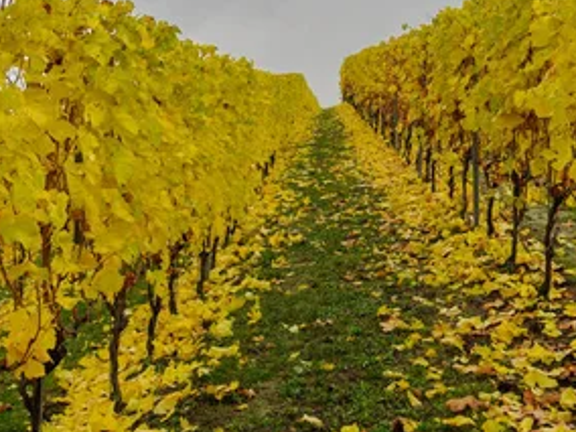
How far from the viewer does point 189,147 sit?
6225 millimetres

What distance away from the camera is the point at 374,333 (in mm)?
6308

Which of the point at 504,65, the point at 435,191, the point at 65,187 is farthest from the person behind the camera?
the point at 435,191

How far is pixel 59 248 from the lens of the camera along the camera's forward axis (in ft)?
12.2

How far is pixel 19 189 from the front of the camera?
2.90m

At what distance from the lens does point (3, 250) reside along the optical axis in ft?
11.9

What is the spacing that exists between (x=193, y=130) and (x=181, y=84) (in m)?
0.67

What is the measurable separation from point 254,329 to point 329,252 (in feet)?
9.13

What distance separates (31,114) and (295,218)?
923cm

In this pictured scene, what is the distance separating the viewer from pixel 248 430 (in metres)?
4.91

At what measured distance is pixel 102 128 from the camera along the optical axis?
4146 mm

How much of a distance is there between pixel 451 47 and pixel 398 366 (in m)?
5.57

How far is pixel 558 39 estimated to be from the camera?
4.99 meters

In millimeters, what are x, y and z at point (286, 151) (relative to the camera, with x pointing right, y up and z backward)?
(-6, 2218, -21780)

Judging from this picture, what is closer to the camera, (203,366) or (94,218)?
(94,218)

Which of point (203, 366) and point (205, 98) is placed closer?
point (203, 366)

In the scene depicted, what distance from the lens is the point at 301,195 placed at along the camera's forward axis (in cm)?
1400

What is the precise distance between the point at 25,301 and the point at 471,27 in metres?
7.01

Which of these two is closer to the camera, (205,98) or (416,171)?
(205,98)

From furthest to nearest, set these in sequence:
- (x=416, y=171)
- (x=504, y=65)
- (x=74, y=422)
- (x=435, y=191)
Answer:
(x=416, y=171) > (x=435, y=191) > (x=504, y=65) > (x=74, y=422)

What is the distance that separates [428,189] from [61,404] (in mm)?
8774

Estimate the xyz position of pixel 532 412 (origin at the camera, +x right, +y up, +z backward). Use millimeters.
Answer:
(1637, -1301, -4380)

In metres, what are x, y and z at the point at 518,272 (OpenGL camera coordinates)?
(2.55, -0.62, -7.11)
